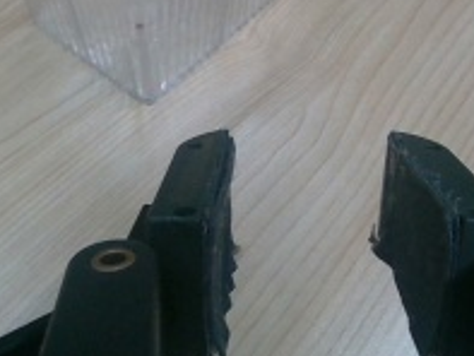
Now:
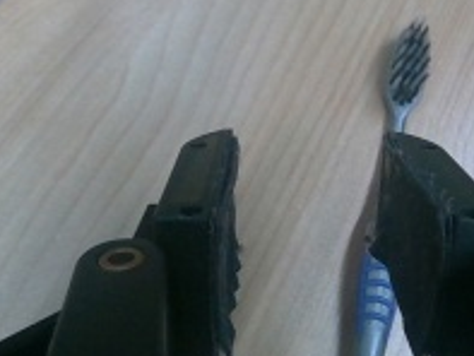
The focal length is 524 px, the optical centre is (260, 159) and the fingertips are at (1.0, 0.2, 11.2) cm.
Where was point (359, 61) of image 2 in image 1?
out of view
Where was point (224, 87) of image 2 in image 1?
[375, 140]
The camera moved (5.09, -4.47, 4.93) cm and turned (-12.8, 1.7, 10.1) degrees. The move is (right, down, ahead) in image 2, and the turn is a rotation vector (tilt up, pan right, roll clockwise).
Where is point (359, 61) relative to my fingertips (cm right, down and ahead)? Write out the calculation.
In image 1: out of view, so can't triangulate
Depth ≈ 18.7 cm
Right of the camera = (x − centre x) × depth / focal length = (359 − 260) × 18.7 / 524 = 3.5 cm
Down from the camera = (y − centre y) × depth / focal length = (61 − 159) × 18.7 / 524 = -3.5 cm
From the fingertips = (right, down, depth) − fingertips = (3.5, -3.5, 18.7) − (1.0, 0.2, 11.2) = (2.5, -3.7, 7.5) cm
Is that point where the fingertips would close? no
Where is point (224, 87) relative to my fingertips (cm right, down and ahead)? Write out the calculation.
In image 1: (375, 140)
Lens distortion: small
Corrected for the turn = (375, 140) rotated by (12.8, -1.7, -10.1) degrees = (347, 1)
Shift in x = 347 − 224 = 123 px
Pixels from centre = 347 − 260 = 87 px
Depth = (focal length × move right − pixels from centre × move ahead) / shift = (524 × 5.09 − 87 × 4.93) / 123 = (2667.16 − 428.91) / 123 = 2238.25 / 123 = 18.2 cm
Right of the camera = (x − centre x) × depth / focal length = (224 − 260) × 18.2 / 524 = -1.3 cm
Down from the camera = (y − centre y) × depth / focal length = (87 − 159) × 18.2 / 524 = -2.5 cm
From the fingertips = (right, down, depth) − fingertips = (-1.3, -2.5, 18.2) − (1.0, 0.2, 11.2) = (-2.3, -2.7, 7.0) cm
Is that point where the fingertips would close? no
